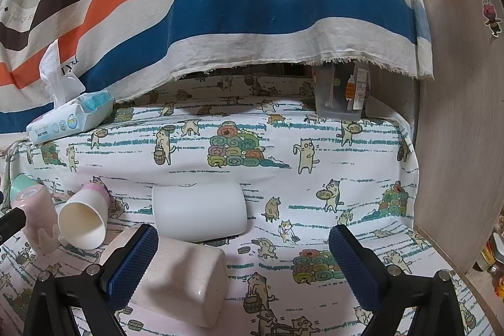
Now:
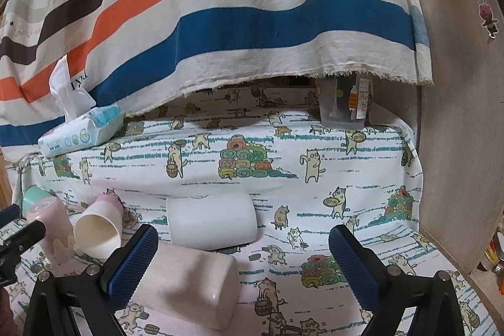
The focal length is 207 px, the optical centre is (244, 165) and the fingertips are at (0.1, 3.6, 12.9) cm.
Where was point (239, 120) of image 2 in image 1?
[231, 107]
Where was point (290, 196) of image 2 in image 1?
[282, 187]
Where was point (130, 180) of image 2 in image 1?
[117, 167]
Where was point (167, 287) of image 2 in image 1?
[152, 281]
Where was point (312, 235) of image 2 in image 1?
[304, 229]
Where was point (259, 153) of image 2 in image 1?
[250, 141]
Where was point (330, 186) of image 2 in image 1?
[324, 178]
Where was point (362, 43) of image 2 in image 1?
[362, 32]
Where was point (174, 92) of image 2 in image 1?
[164, 76]
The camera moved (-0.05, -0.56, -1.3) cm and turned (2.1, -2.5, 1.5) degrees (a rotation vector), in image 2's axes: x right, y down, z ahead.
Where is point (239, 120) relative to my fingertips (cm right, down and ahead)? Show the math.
Match in image 1: (231, 107)
Lens distortion: small
With the camera's turn undone = (231, 107) rotated by (-2.1, 2.5, -1.5) degrees = (239, 115)
Disparity in y = 115 - 120 = -5 px, too small to triangulate
Estimated depth: about 36.6 cm
Right of the camera: about -0.9 cm
Down from the camera: about -8.2 cm
From the fingertips = (right, down, depth) - fingertips = (-0.9, -8.2, 36.6) - (0.1, 3.6, 12.9) = (-1.0, -11.8, 23.7) cm
Between the fingers? no
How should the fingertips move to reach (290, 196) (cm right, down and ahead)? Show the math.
Match in image 1: (282, 187)
Lens distortion: small
With the camera's turn undone = (282, 187) rotated by (-2.1, 2.5, -1.5) degrees = (292, 194)
Disparity in x = 292 - 290 = 2 px, too small to triangulate
Estimated depth: about 30.9 cm
Right of the camera: about 7.1 cm
Down from the camera: about 4.7 cm
From the fingertips = (right, down, depth) - fingertips = (7.1, 4.7, 30.9) - (0.1, 3.6, 12.9) = (7.0, 1.1, 18.0) cm
Between the fingers? no
